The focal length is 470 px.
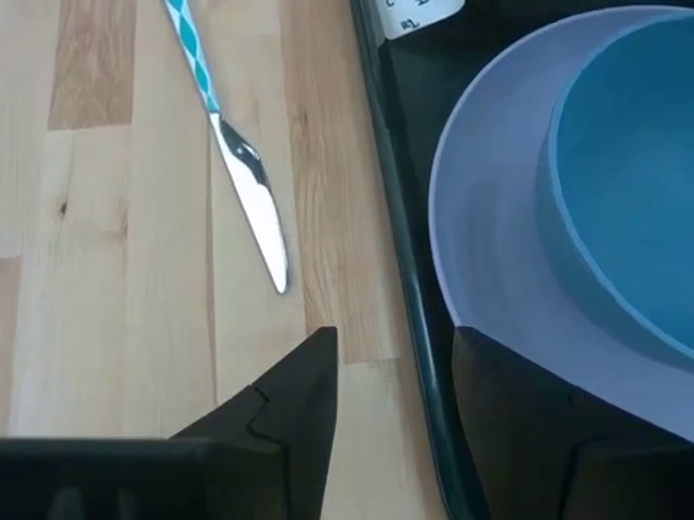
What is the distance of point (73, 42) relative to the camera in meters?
0.28

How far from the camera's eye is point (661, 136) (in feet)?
0.77

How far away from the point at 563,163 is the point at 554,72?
64mm

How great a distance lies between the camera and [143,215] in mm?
248

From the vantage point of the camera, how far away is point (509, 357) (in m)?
0.09

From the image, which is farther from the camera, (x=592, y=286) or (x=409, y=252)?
(x=409, y=252)

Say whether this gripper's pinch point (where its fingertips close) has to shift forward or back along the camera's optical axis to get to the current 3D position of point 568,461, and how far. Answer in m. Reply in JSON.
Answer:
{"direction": "back", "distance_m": 0.050}

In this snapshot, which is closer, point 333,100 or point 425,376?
point 425,376

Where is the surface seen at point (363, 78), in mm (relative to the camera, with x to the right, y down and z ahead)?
(10, -108, 281)

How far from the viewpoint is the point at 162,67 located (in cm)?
28.1

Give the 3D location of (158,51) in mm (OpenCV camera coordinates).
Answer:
(-114, -126, 284)

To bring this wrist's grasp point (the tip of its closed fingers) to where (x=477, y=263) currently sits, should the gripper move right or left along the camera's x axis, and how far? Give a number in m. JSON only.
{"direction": "right", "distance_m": 0.052}

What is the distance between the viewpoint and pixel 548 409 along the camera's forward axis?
6.6 cm

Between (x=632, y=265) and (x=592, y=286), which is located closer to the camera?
(x=592, y=286)

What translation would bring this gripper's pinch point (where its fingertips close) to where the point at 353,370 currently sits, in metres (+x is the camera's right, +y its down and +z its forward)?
(-0.008, 0.034, 0.116)

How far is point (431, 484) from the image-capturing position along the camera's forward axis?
0.686 feet

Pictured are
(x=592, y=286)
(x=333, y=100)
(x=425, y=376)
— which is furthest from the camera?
(x=333, y=100)

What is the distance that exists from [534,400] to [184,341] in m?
0.19

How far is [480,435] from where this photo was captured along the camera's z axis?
8.9cm

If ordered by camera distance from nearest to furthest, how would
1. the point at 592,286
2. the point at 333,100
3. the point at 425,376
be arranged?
the point at 592,286 < the point at 425,376 < the point at 333,100

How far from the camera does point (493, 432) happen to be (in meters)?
0.08

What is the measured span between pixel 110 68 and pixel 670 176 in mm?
318

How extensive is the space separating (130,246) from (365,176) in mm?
129

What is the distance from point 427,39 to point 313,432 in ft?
0.90

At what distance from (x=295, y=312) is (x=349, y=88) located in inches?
5.43

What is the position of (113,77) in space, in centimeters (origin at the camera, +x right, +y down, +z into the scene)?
(-13.8, -10.8, 27.7)

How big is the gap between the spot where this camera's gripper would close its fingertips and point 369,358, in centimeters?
12.2
